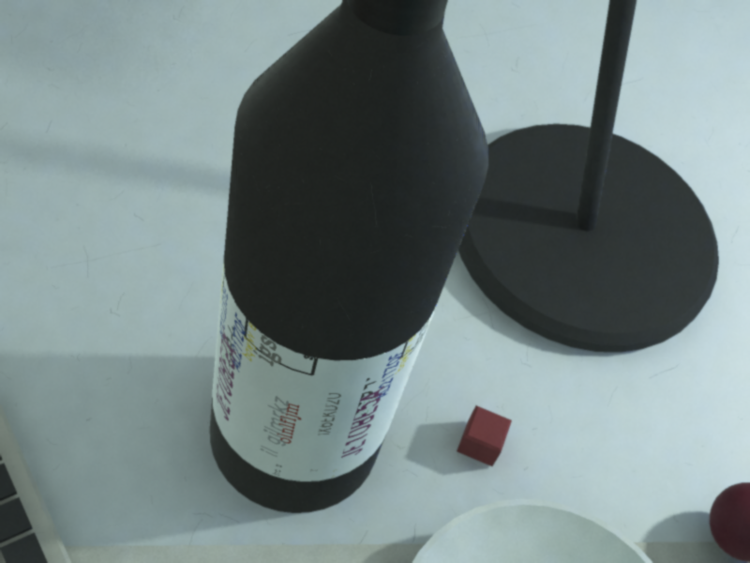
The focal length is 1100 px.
will need to grip the cube, how wide is it
In cm, please.
The cube: about 2.1 cm.
